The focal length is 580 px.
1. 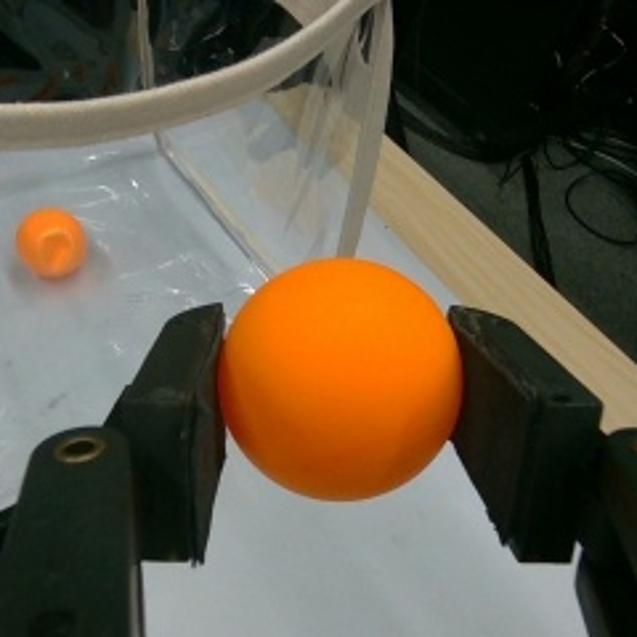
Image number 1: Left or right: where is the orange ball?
left
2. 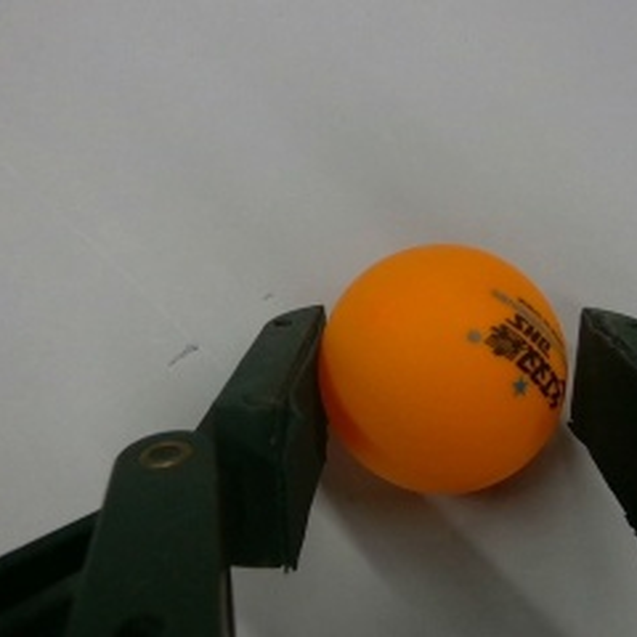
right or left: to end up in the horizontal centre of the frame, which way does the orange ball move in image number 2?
left
